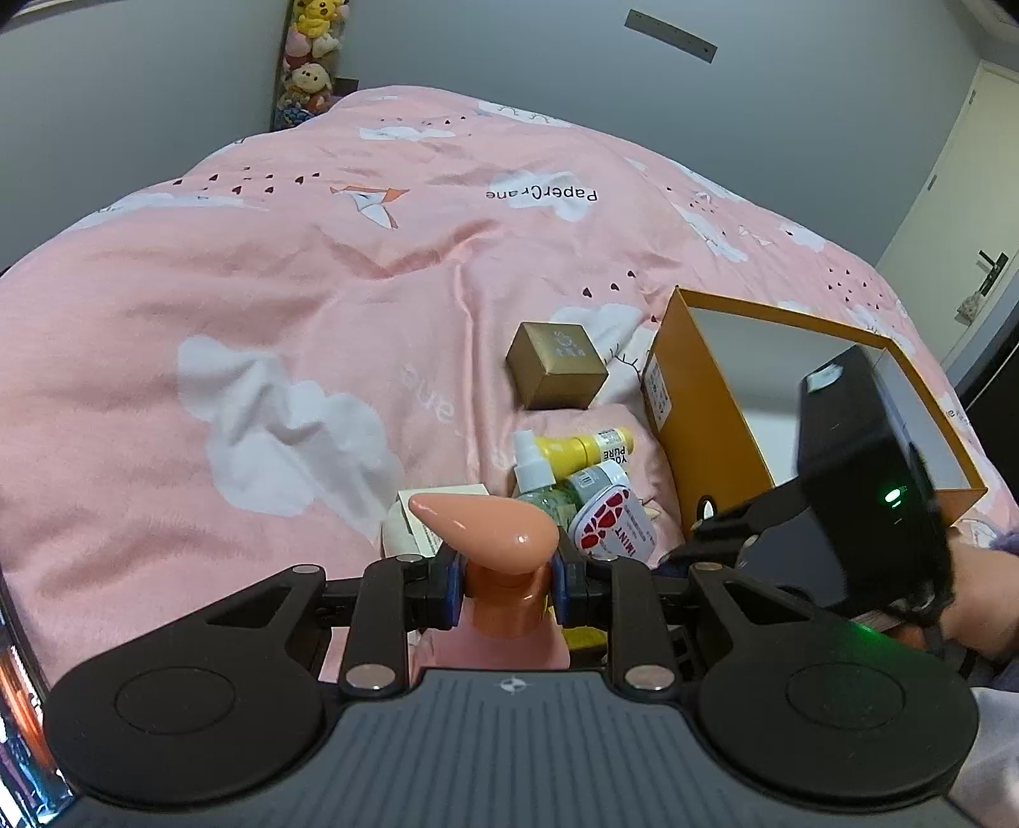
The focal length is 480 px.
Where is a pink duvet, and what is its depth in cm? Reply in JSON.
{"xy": [274, 340], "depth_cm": 26.2}
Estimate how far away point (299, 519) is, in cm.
20.8
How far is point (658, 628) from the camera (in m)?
0.07
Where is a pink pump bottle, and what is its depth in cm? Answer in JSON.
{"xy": [507, 541], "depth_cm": 11.2}
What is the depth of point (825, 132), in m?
1.63
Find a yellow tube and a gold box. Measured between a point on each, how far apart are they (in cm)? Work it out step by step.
Yellow tube: at (567, 455), depth ≈ 31.4 cm
Gold box: at (557, 369), depth ≈ 35.4 cm
Gap in the image plane ≈ 6.2 cm
Depth gap = 35.4 − 31.4 = 4.0 cm
Distance = √(gap in the image plane² + depth gap²) = √(6.2² + 4.0²) = 7.4 cm
